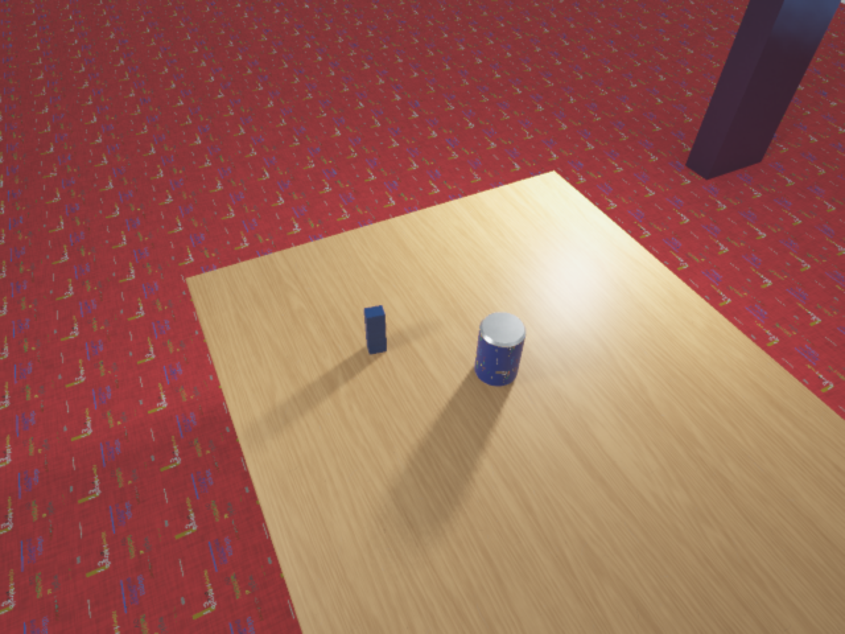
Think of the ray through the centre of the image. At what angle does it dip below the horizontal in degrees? about 47 degrees
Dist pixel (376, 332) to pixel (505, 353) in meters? about 0.219 m
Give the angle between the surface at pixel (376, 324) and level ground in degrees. about 90 degrees
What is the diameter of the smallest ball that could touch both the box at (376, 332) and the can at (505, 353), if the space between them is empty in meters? about 0.154 m
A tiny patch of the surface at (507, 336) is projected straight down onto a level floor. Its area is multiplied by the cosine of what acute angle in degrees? about 1 degree
